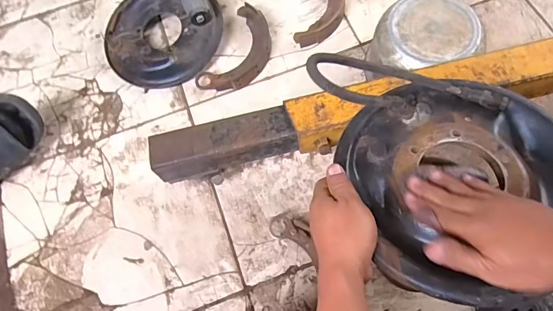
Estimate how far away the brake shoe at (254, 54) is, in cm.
88.6
